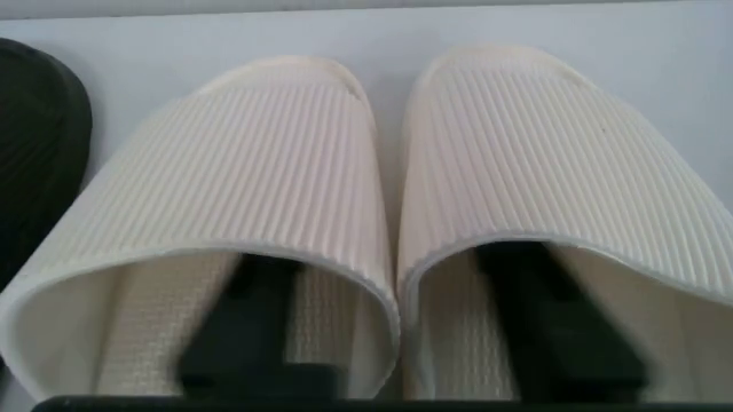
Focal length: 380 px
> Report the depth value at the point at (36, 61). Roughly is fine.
Roughly 19 centimeters from the viewpoint.
